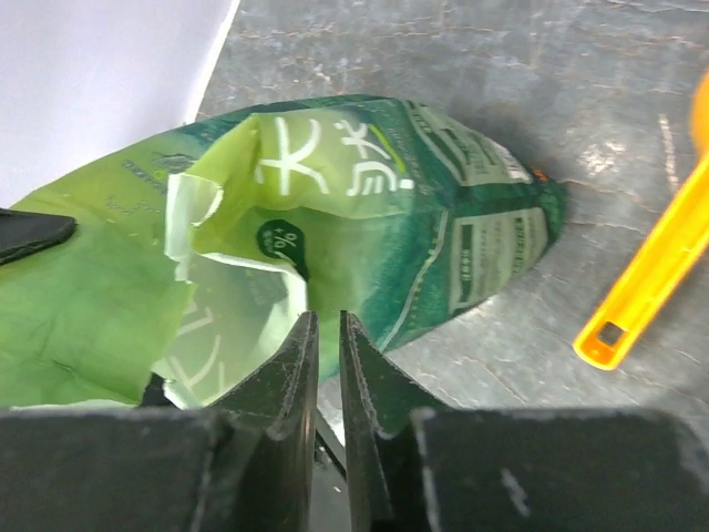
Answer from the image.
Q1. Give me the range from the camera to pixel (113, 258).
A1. Around 17.5 centimetres.

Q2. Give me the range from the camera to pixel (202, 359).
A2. Around 15.8 centimetres.

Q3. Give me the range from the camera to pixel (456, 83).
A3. Around 31.5 centimetres.

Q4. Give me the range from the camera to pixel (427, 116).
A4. Around 21.9 centimetres.

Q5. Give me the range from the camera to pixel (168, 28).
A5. Around 48.6 centimetres.

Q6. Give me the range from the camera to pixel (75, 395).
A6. Around 13.6 centimetres.

